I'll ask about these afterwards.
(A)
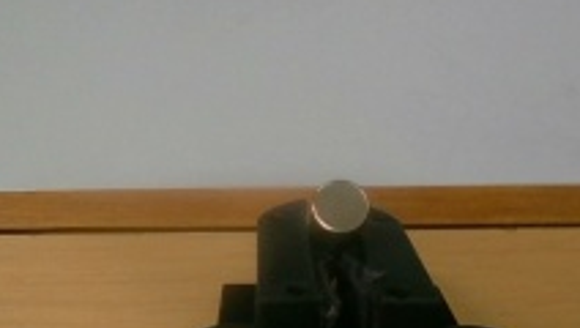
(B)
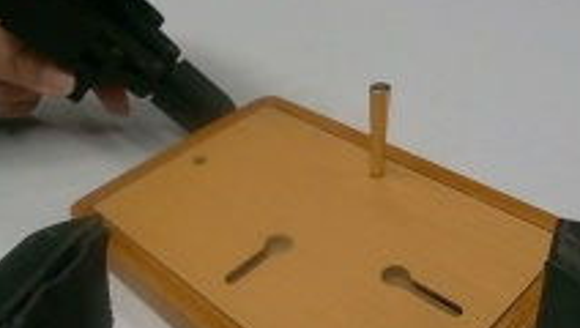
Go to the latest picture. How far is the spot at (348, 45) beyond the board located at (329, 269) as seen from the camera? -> 195 mm.
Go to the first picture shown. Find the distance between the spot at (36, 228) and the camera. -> 107 mm.
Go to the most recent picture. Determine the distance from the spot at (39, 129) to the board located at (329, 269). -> 218 mm.
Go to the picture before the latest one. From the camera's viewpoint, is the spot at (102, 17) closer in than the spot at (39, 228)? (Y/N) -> N.
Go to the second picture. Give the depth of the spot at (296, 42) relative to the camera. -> 411 mm.
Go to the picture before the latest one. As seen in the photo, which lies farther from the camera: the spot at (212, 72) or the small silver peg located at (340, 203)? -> The spot at (212, 72).
